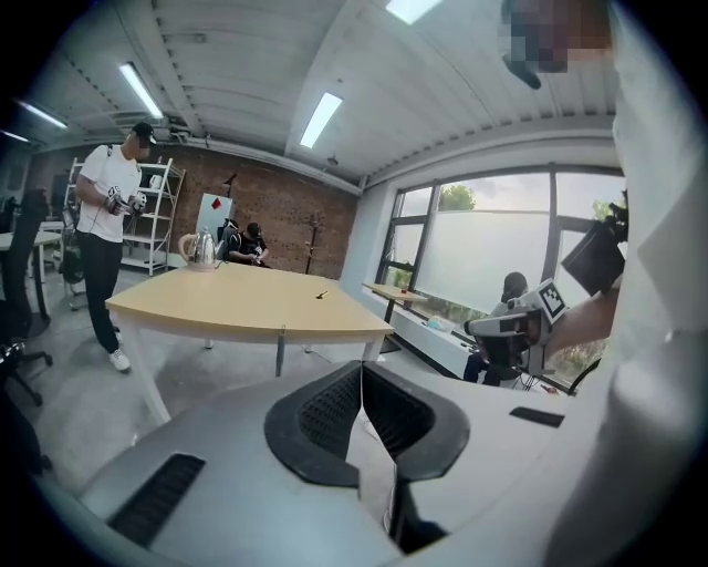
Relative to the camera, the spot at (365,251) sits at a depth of 3.3 metres.
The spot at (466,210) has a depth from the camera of 1.9 metres.
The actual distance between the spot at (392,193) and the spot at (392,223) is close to 0.6 metres.
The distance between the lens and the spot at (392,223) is 3.2 metres.
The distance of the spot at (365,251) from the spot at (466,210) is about 1.9 metres.
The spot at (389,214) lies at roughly 3.1 metres from the camera.
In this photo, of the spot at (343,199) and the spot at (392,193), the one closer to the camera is the spot at (392,193).
